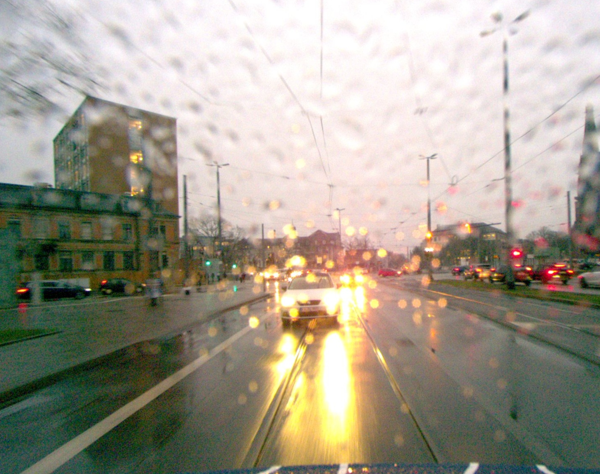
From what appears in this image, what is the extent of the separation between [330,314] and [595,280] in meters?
18.7

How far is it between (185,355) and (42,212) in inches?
2228

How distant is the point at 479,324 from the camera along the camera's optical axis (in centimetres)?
948

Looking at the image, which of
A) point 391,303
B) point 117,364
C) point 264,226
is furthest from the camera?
point 264,226

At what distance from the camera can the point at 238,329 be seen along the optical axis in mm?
11507

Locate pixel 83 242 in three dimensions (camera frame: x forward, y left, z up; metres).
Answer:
(58.02, 29.71, -1.06)

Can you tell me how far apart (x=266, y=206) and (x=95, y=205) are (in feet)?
133

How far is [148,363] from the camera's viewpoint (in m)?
7.81

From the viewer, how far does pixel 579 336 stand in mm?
7568

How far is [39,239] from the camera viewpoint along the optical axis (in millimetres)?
55116

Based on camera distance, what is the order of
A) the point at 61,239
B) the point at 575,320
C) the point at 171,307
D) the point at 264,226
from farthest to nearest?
the point at 264,226, the point at 61,239, the point at 171,307, the point at 575,320

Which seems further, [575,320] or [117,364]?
[575,320]

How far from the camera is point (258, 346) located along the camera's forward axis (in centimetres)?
869

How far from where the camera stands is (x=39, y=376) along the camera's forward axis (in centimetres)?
676

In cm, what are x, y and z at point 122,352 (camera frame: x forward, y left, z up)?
(844, 367, -247)

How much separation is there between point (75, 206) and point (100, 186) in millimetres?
29263

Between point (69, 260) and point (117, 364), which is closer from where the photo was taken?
point (117, 364)

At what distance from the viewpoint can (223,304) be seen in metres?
19.4

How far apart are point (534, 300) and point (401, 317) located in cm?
716

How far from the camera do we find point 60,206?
56.7 m

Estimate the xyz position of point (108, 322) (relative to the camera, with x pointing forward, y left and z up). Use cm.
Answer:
(1391, 645, -301)

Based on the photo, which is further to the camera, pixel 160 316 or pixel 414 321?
pixel 160 316

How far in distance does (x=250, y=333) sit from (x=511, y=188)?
16.1 m
